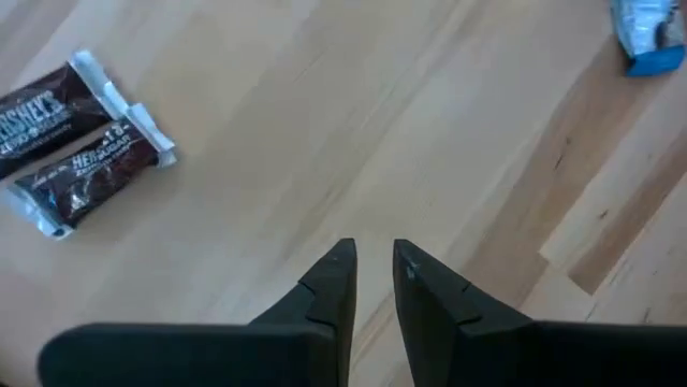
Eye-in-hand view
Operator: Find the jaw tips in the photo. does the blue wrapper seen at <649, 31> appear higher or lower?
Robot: higher
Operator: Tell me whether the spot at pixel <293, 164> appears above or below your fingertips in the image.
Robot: above
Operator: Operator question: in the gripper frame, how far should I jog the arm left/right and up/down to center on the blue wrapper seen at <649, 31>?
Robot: right 152 millimetres, up 75 millimetres
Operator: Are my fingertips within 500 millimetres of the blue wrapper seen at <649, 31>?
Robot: yes
